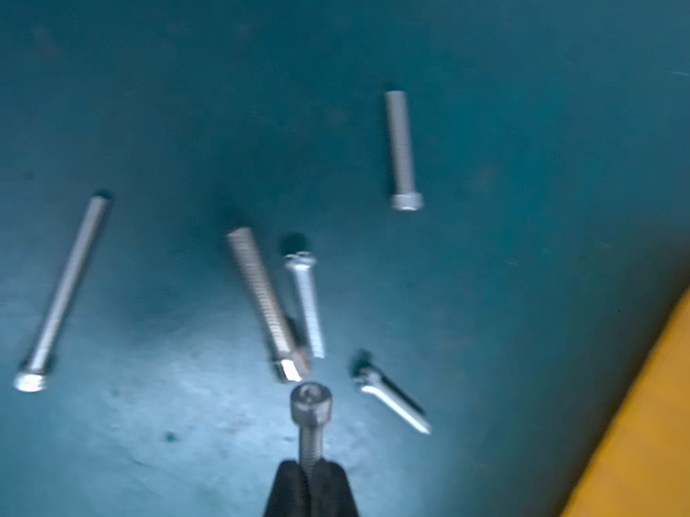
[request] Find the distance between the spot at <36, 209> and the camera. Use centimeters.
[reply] 12 cm
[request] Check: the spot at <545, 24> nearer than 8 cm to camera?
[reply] no
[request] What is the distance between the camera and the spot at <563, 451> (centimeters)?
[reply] 19 cm
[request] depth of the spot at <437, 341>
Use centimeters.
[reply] 17 cm
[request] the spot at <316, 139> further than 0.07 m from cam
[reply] yes
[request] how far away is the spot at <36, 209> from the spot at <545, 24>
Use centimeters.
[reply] 17 cm
